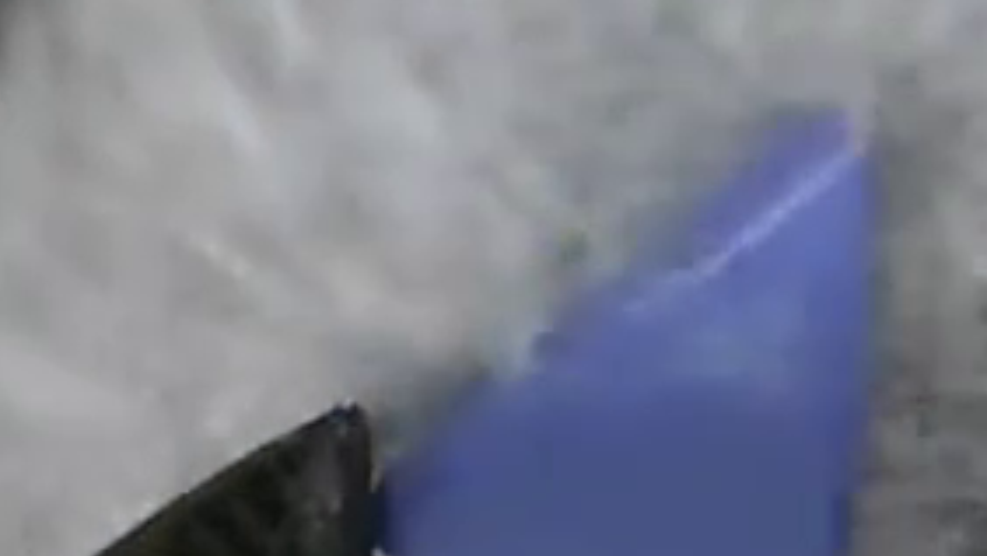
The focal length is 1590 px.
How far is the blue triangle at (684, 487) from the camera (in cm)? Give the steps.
Real size ≈ 3.1 cm
Edges: (392, 464), (849, 500)
Size in the image = √((849 − 392)² + (500 − 464)²) = 458 px
Distance from the camera = focal length × real size ÷ size in the image = 1590 × 3.1 ÷ 458 = 10.8 cm
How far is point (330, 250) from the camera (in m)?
0.11
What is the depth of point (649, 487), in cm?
10.6
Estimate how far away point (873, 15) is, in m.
0.10
